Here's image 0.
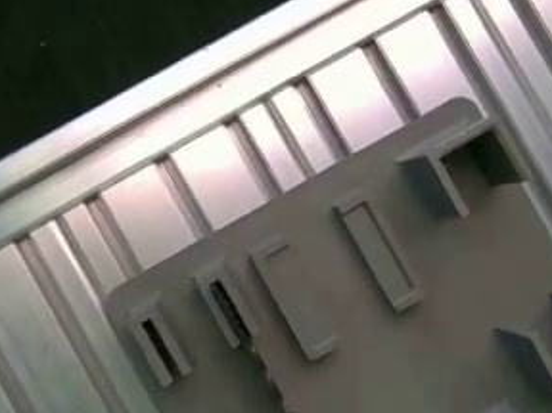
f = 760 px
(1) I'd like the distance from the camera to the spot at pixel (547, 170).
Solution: It's 39.7 cm away.
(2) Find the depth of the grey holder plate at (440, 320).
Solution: About 38.1 cm.
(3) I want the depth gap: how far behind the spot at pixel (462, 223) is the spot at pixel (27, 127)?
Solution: That's about 78.5 cm.
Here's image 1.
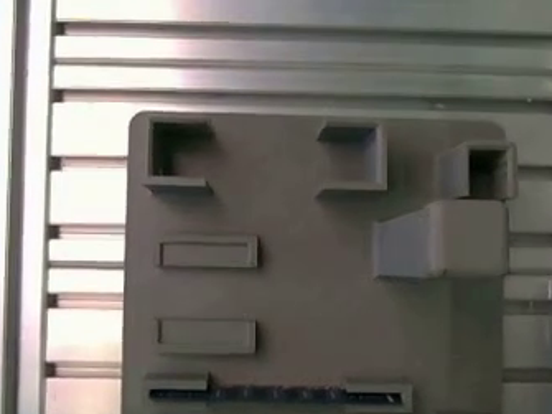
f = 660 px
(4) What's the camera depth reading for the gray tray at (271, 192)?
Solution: The gray tray at (271, 192) sits about 37.5 cm away.
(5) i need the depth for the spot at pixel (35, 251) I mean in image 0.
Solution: The spot at pixel (35, 251) sits about 37.3 cm away.
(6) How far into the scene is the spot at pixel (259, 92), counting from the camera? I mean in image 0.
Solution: Close to 38.2 cm.
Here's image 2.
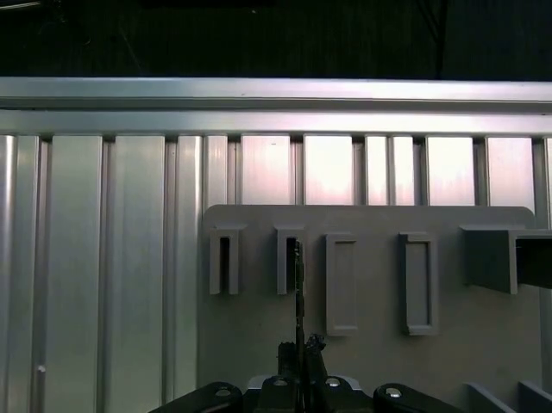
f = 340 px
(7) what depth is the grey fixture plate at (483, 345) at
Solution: Close to 20.7 cm.
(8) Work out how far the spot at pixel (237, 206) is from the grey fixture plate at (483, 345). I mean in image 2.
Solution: About 17.2 cm, straight-line.
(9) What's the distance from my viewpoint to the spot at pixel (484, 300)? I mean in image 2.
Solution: Looks like 20.8 cm.
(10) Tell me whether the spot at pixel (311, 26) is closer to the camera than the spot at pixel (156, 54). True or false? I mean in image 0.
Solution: true
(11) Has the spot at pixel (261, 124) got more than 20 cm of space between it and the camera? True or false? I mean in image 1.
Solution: true
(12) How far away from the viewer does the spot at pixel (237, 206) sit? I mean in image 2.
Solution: Close to 20.7 cm.
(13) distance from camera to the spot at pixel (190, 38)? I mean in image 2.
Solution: The spot at pixel (190, 38) sits about 103.6 cm away.
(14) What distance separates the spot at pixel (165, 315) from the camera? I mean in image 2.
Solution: I'd estimate 20.7 cm.
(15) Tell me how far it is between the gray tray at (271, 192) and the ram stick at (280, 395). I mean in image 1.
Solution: Best guess: 11.4 cm.
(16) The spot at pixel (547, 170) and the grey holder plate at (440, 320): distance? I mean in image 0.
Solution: About 9.5 cm.
